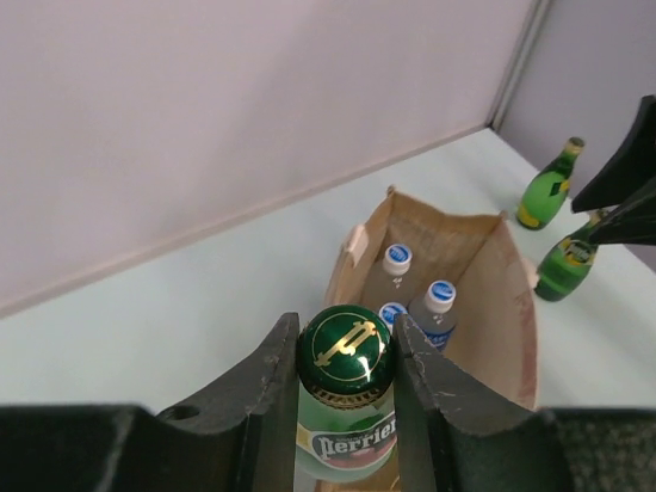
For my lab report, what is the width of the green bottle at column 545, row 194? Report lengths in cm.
6.0 centimetres
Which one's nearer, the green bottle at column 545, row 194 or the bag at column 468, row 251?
The bag
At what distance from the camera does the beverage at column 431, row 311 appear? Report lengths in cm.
52.9 centimetres
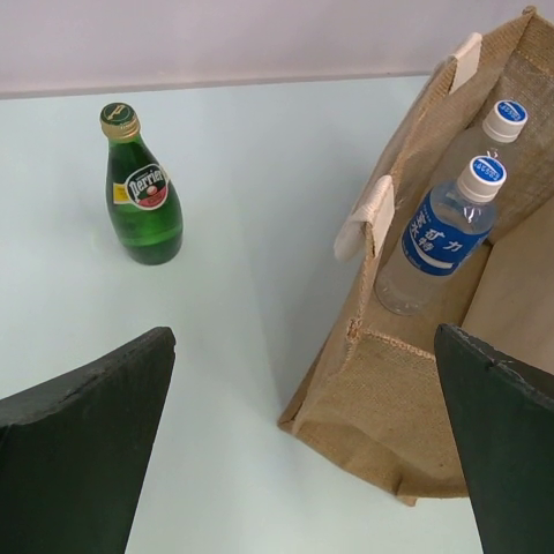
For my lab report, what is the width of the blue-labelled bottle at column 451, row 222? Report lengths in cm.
5.8 centimetres
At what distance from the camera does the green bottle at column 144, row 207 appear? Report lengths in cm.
40.8 centimetres
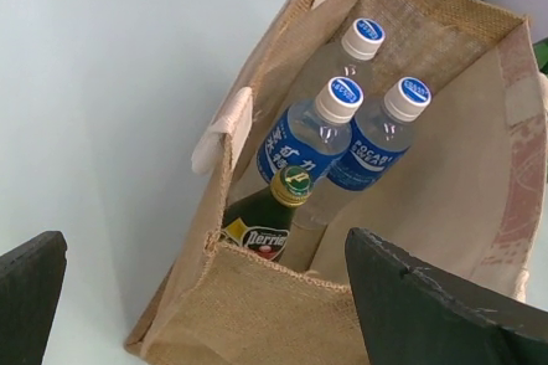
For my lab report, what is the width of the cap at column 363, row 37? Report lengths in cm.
2.9 centimetres
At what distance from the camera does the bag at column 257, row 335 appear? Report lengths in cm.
30.0 centimetres
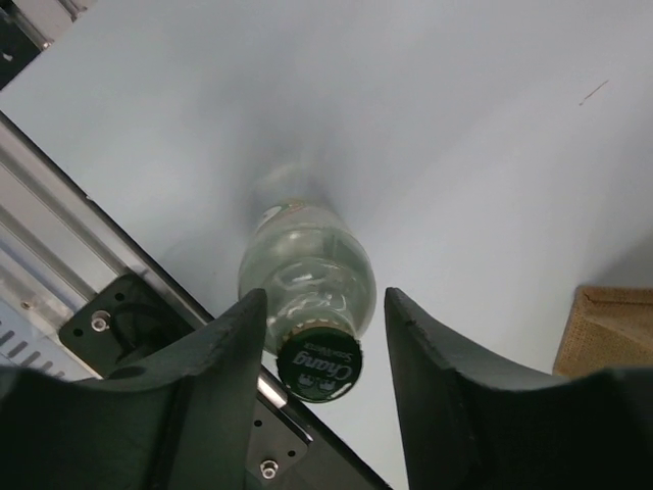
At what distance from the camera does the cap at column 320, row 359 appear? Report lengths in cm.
12.1 centimetres
